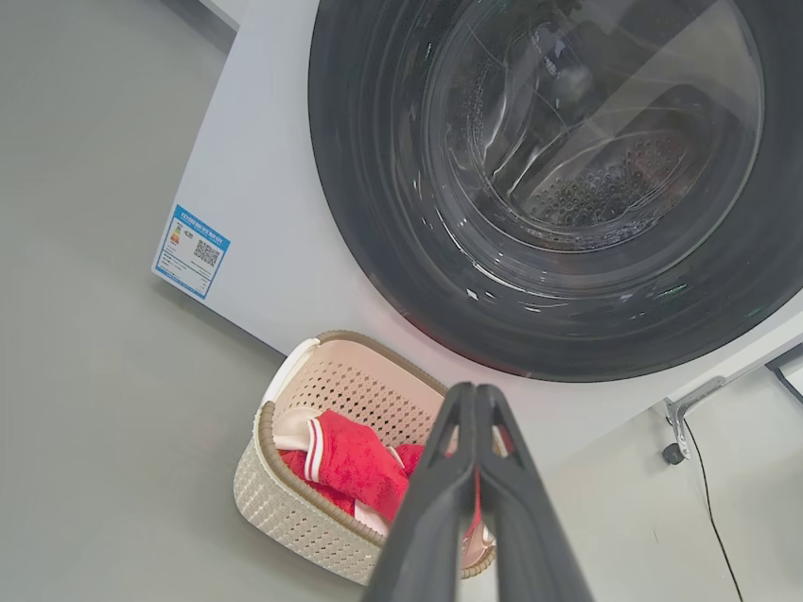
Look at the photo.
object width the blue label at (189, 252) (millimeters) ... 67
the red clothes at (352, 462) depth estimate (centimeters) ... 44.6
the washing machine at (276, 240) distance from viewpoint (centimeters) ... 47.5
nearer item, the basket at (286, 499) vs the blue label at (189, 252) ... basket
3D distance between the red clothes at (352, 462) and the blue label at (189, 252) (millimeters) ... 288
